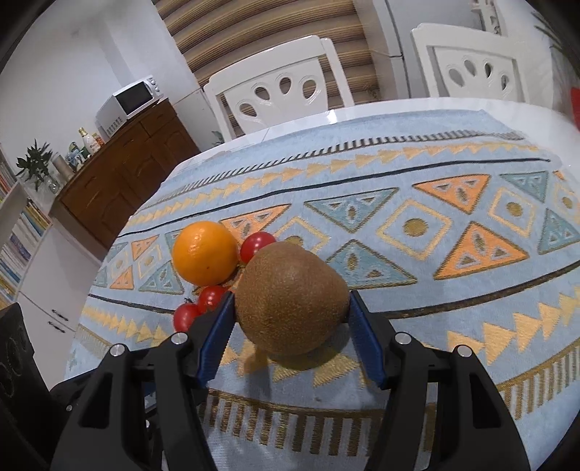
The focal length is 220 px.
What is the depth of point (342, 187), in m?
0.202
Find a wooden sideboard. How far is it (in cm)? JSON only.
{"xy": [120, 181], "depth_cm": 97.7}
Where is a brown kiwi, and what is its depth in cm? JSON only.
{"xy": [292, 301], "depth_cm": 9.2}
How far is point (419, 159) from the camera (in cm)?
18.7
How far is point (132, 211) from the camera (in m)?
1.060
